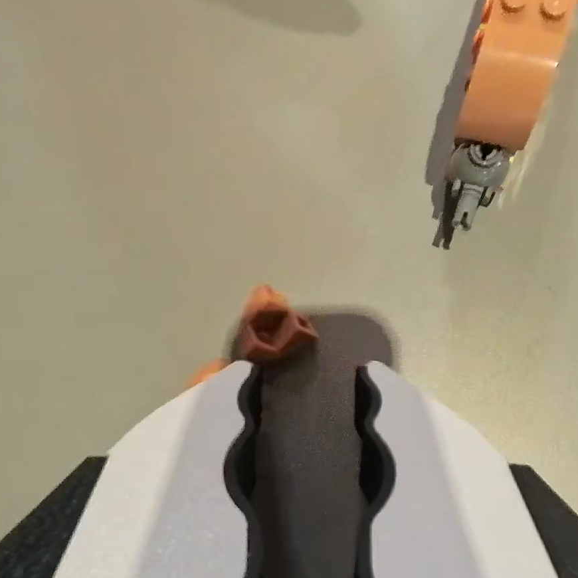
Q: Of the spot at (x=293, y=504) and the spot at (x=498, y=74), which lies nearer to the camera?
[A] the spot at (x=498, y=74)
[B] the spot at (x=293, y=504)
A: A
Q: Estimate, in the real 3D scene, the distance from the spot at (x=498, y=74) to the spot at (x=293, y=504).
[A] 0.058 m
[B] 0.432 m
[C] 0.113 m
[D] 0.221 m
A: C
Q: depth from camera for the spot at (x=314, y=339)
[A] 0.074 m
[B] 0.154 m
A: B
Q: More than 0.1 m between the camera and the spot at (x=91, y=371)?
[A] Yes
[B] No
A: A
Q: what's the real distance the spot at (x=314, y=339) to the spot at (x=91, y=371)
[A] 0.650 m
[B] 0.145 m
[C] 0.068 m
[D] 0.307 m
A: C
